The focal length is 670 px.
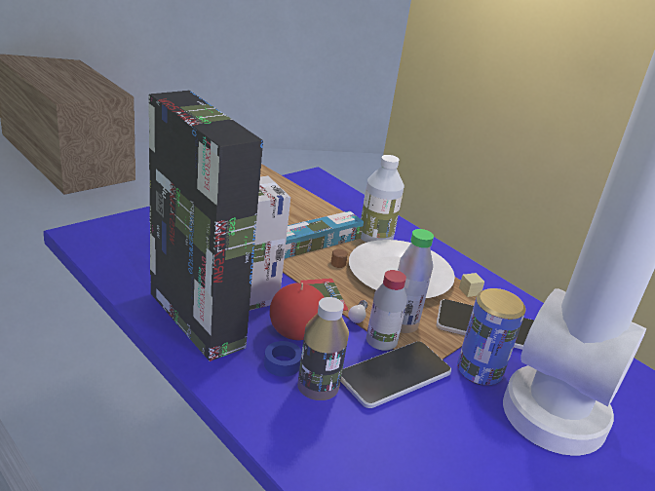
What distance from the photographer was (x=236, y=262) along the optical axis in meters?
0.82

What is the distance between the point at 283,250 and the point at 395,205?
0.28 metres

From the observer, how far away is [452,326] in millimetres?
993

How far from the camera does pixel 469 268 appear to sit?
3.829 ft

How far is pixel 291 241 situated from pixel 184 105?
347mm

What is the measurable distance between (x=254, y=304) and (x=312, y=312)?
0.12 metres

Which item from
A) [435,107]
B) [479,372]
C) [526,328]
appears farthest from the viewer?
[435,107]

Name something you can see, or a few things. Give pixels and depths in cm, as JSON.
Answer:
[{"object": "bulb", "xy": [358, 312], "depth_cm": 97.1}, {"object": "cylinder", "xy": [339, 258], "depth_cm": 110.0}, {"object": "box", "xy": [322, 233], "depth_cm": 113.6}]

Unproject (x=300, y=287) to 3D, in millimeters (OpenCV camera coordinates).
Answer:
(-37, 58, 919)

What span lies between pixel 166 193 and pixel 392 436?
41.6 cm

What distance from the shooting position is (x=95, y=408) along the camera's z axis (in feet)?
6.64

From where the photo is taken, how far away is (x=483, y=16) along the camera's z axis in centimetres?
129.8

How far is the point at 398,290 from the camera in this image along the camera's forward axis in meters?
0.90

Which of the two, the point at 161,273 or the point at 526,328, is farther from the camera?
the point at 526,328

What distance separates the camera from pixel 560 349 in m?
0.77

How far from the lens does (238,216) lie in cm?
79.0

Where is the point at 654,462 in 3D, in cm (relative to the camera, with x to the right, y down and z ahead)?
(41.0, 27.2, 81.7)
